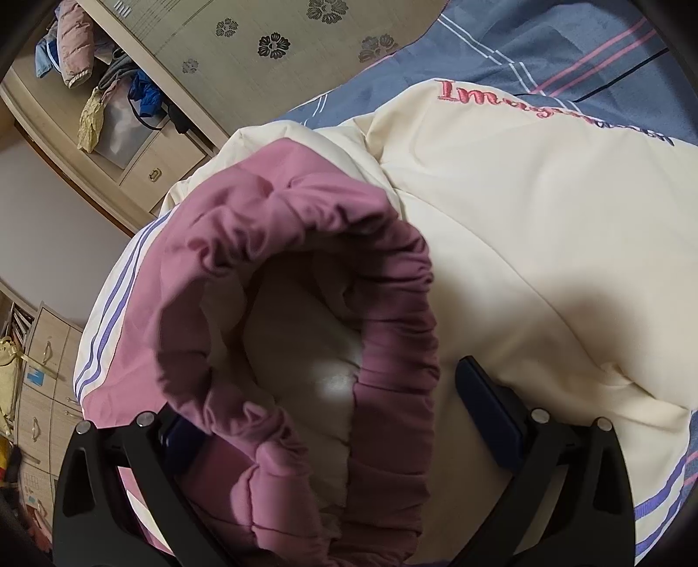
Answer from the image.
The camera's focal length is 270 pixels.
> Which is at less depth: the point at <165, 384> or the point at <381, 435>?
the point at <165, 384>
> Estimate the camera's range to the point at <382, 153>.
around 182 mm
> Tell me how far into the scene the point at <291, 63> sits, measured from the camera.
around 502 mm
